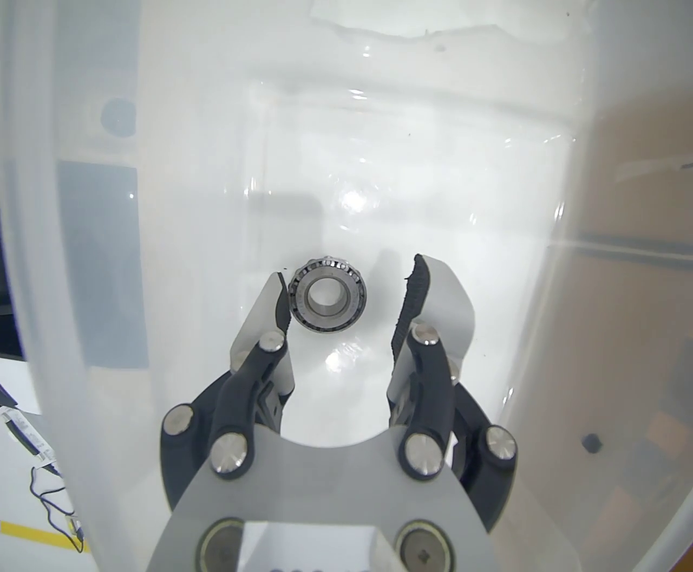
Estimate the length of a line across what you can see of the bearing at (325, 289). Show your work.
True size ≈ 4.0 cm
Edges: (319, 258), (335, 332)
Size in the image = sqrt((335 - 319)^2 + (332 - 258)^2) = 76 px
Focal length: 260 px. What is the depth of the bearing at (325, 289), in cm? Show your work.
Distance = focal length * true size / size in the image = 260 * 4.0 / 76 = 13.7 cm
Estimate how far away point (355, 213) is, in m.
0.133
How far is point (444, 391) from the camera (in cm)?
7.1
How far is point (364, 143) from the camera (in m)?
0.126
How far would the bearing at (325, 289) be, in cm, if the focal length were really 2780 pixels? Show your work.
Distance = focal length * true size / size in the image = 2780 * 4.0 / 76 = 146.3 cm
